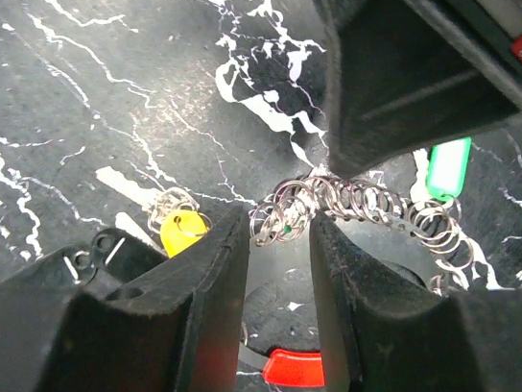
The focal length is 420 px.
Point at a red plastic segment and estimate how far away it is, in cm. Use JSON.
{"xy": [293, 369], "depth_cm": 21.7}
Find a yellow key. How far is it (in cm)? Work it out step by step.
Location: (182, 230)
Opposite edges: (162, 241), (200, 216)
Size in pixels = √((200 - 162)² + (241 - 216)²) = 45 px
Actual size ≈ 2.3 cm
Distance = focal length · actual size / size in pixels = 420 · 2.3 / 45 = 21.5 cm
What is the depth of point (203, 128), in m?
0.21
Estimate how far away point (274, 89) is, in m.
0.22
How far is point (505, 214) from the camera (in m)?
0.25
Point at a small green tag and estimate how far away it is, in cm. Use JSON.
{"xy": [451, 153], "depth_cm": 23.7}
